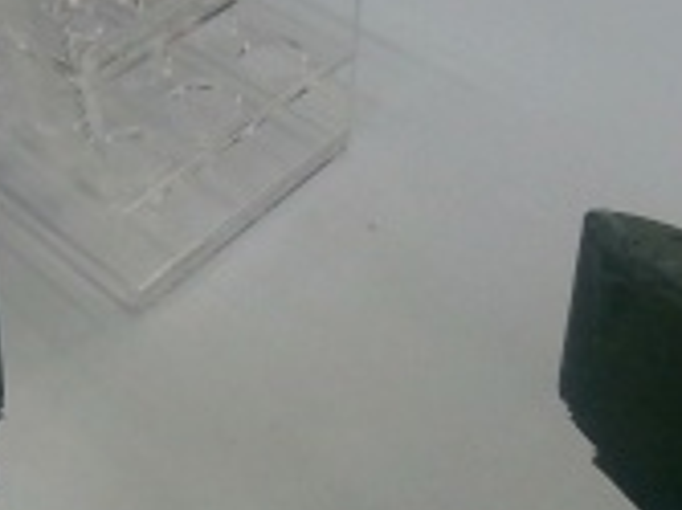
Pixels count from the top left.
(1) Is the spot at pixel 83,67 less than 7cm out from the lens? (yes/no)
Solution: No
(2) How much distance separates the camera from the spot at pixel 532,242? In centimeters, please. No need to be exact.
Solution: 23cm
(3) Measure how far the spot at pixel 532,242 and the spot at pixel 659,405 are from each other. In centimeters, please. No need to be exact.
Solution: 15cm
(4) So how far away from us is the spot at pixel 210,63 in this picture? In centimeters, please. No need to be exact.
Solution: 23cm
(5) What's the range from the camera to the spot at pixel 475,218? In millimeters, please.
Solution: 237mm
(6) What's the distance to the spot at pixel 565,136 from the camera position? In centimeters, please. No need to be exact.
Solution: 26cm
